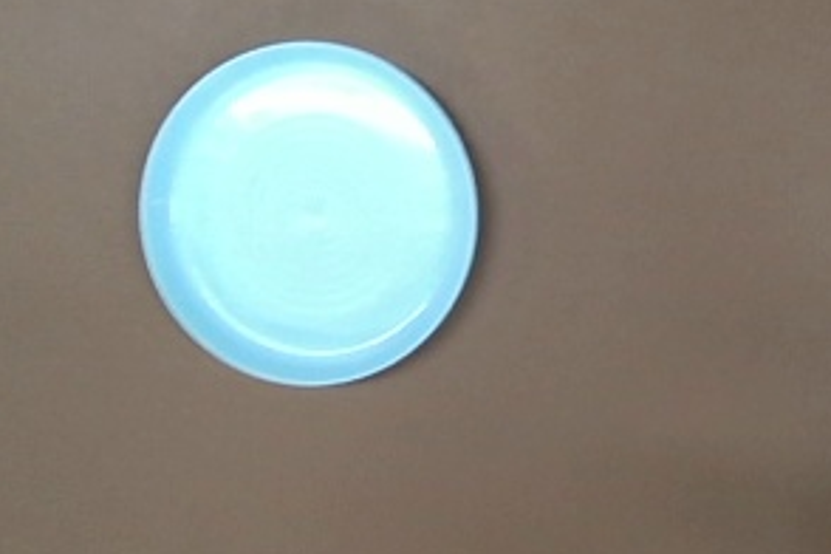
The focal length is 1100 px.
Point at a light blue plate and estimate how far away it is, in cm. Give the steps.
Location: (312, 187)
Opposite edges: (308, 43), (308, 385)
Size in pixels = 385 - 43 = 342 px
Actual size ≈ 18.5 cm
Depth = focal length × actual size / size in pixels = 1100 × 18.5 / 342 = 59.5 cm
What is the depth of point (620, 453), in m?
0.609
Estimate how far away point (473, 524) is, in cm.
62.0
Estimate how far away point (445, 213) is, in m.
0.592
